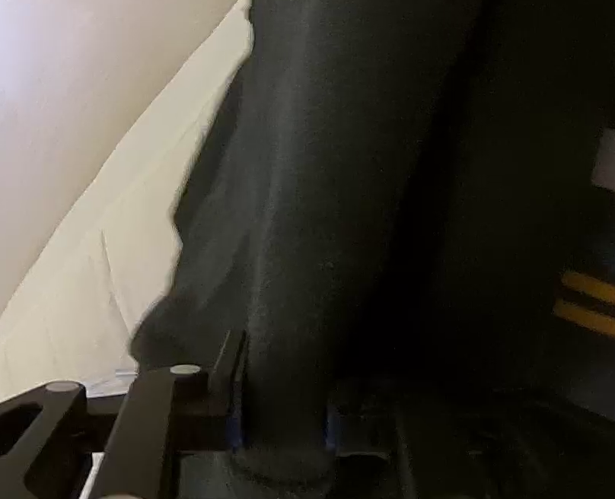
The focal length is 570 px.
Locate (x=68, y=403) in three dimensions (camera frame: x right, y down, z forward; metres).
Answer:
(-0.041, 0.027, 0.089)

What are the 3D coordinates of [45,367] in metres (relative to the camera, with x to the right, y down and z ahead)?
(-0.490, 0.225, 0.971)

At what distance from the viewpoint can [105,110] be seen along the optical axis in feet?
2.697

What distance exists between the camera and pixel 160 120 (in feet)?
2.274

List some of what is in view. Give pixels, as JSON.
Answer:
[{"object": "black garment", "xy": [375, 105]}]

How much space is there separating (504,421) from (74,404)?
0.072 m

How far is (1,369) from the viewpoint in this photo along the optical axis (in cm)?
106.4

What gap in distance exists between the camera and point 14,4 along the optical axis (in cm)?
67.5

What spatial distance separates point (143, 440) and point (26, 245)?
107.5 cm

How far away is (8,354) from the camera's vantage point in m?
1.023

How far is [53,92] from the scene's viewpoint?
0.790 metres

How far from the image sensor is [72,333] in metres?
0.895

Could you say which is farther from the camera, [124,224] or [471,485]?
[124,224]

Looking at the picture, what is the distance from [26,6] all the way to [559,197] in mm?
805

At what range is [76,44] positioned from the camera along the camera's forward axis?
2.420 feet

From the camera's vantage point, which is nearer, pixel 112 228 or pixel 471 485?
pixel 471 485

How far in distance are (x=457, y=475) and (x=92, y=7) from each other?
0.794 meters

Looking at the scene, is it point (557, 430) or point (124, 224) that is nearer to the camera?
point (557, 430)
